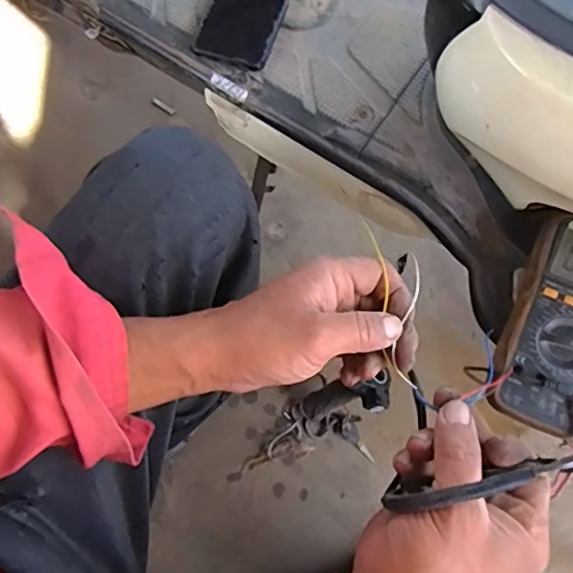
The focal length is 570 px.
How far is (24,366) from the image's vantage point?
0.319 m

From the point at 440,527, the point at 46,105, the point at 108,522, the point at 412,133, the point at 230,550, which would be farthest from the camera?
the point at 46,105

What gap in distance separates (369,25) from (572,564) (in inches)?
28.63

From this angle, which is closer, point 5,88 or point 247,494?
point 247,494

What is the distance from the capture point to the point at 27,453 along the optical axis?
345mm

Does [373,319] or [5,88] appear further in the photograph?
[5,88]

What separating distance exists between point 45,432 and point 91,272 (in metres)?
0.102

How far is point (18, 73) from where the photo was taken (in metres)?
1.026

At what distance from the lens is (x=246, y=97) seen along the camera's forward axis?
0.559 m

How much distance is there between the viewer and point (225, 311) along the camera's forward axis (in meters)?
0.355

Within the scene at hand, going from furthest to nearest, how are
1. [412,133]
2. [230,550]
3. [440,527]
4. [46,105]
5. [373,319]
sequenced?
1. [46,105]
2. [230,550]
3. [412,133]
4. [373,319]
5. [440,527]

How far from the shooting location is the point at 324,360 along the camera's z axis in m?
0.340

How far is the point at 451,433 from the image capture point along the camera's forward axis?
0.344 meters

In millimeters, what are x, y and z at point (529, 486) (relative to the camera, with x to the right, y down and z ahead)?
(143, 117, 351)

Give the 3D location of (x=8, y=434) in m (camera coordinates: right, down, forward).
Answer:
(-0.161, 0.085, 0.335)

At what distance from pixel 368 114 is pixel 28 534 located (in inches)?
17.26

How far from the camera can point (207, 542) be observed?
0.794 meters

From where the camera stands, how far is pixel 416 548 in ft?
1.041

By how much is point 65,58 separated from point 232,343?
822 millimetres

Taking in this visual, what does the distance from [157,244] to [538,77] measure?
0.271 m

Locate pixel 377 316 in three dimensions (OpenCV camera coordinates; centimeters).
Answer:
(5.6, 1.8, 36.0)

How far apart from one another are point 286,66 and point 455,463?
15.82 inches
